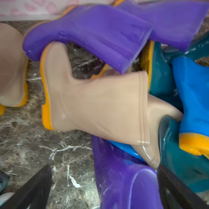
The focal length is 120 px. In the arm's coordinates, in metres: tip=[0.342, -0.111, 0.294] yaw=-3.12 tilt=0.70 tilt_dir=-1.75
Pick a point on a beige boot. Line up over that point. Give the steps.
Beige boot: pixel (94, 104)
Going straight down, the gripper lands at: (89, 141)
Offset right in the picture ≈ 0.006 m
Offset up in the picture ≈ 0.087 m
Picture right, in the arm's axes = (cos(yaw), sin(yaw)) = (cos(-3.12), sin(-3.12)) = (-1.000, -0.022)
Picture up, in the arm's axes = (-sin(yaw), cos(yaw)) = (0.022, -1.000)
Move = offset right × picture right + offset up × picture up = 0.006 × (-1.000, -0.022) + 0.087 × (0.022, -1.000) = (-0.004, -0.087) m
Target = tip + move = (0.342, -0.111) + (-0.004, -0.087) = (0.338, -0.198) m
Length of the move = √((-0.004)² + (-0.087)²) = 0.087 m
Lined up before the move (within 0.02 m)? 0.087 ≥ 0.02, so no
